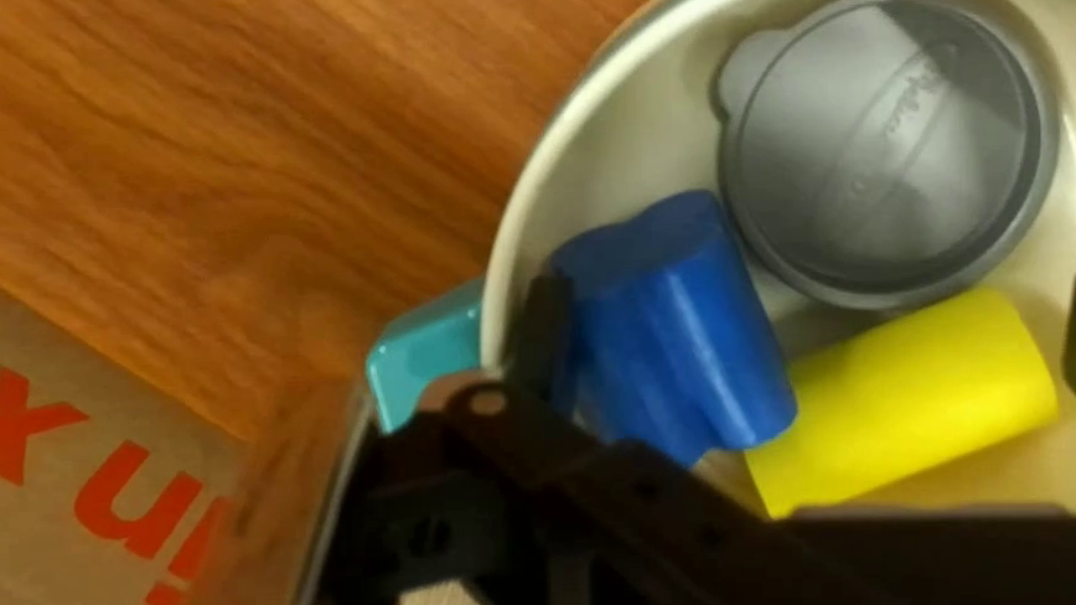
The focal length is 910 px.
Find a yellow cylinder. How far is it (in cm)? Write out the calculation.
Location: (930, 388)
Edge pixels: (747, 457), (1035, 346)
Span in pixels = sqrt((1035 - 747)^2 + (457 - 346)^2) = 309 px
True span: about 5.8 cm
Distance = focal length * true span / span in pixels = 910 * 5.8 / 309 = 17.1 cm
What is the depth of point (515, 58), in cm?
18.4
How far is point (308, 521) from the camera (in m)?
0.09
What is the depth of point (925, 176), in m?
0.18
